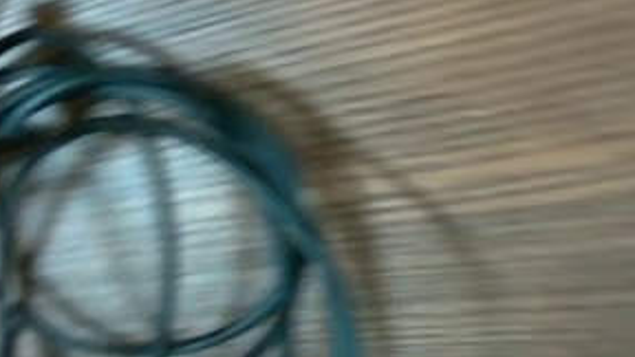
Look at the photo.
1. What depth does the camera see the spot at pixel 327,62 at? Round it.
16 centimetres
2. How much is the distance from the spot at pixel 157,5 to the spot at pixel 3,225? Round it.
8 centimetres
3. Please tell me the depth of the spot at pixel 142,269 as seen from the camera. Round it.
18 centimetres
